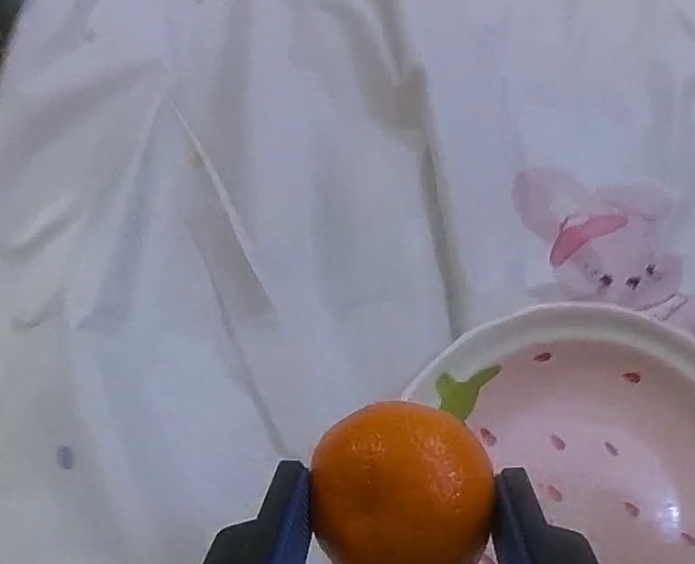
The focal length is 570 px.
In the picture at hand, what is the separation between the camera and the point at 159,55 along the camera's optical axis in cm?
33.6

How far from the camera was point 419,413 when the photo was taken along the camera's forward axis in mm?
115

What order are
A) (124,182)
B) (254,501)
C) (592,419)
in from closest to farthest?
(254,501) → (592,419) → (124,182)

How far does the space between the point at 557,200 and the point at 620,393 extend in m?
0.11

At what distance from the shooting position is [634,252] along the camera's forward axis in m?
0.28

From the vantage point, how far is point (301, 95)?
33.1 cm

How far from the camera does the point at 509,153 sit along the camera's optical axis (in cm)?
31.4

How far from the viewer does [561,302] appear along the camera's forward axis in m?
0.27

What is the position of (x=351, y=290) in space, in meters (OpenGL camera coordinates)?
(0.002, -0.004, -0.266)

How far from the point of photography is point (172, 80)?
1.086 feet

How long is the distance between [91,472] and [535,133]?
29.7 centimetres

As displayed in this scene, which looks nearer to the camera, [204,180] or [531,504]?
[531,504]

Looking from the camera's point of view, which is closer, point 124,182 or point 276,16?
point 124,182

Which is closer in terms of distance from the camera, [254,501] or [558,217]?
[254,501]

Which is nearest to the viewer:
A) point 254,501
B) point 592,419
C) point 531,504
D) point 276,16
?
point 531,504

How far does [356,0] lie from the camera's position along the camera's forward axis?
0.36 metres

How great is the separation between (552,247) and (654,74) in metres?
0.18

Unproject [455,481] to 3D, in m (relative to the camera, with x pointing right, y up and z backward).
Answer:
(0.021, -0.039, -0.104)

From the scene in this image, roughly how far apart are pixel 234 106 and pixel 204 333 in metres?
0.15

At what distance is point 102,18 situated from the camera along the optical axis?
325 mm

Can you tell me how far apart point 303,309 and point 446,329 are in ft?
0.22

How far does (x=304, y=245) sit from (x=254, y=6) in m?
0.22

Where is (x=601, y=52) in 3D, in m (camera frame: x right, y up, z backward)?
(0.176, 0.169, -0.353)
